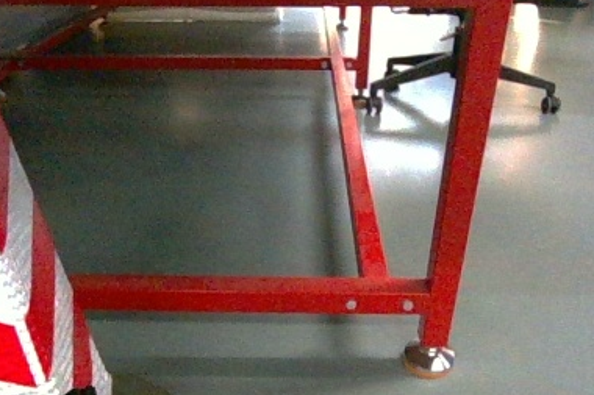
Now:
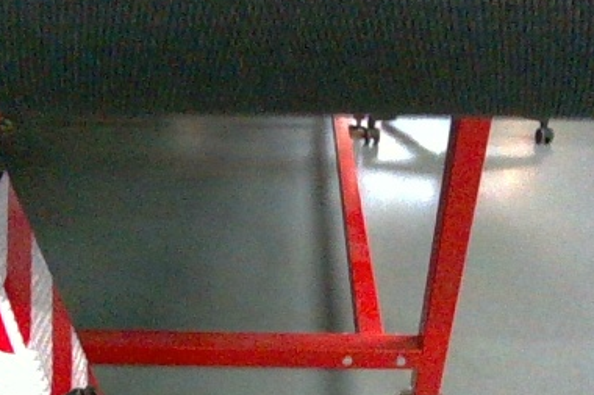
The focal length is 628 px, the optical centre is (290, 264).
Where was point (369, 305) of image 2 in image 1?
[374, 251]
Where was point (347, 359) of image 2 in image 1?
[351, 303]
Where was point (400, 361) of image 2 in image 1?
[408, 305]
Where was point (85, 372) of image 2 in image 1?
[69, 302]
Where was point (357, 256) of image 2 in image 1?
[360, 208]
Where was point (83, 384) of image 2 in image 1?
[67, 313]
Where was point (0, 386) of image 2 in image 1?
out of view
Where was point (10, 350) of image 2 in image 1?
out of view
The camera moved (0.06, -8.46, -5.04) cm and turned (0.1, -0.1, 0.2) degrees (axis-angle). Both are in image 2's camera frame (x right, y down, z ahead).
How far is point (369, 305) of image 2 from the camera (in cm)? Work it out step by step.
Same point in image 1: (374, 251)
Lens distortion: small
Corrected for the turn = (374, 251) rotated by (-0.1, 0.1, -0.2) degrees = (375, 252)
Disparity in y = 252 - 305 = -53 px
Pixels from centre = 252 - 264 = -12 px
Depth = (focal length * move down - pixels from centre * move ahead) / disparity = (628 * (-8.46) - (-12) * (-5.04)) / (-53) = (-5312.88 - 60.48) / (-53) = -5373.36 / (-53) = 101.4 cm
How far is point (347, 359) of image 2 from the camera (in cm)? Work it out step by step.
Same point in image 1: (351, 303)
Lens distortion: small
Corrected for the turn = (351, 303) rotated by (-0.1, 0.1, -0.2) degrees = (352, 304)
Disparity in y = 304 - 359 = -55 px
Pixels from centre = 304 - 264 = 40 px
Depth = (focal length * move down - pixels from centre * move ahead) / disparity = (628 * (-8.46) - 40 * (-5.04)) / (-55) = (-5312.88 - (-201.6)) / (-55) = -5111.28 / (-55) = 92.9 cm
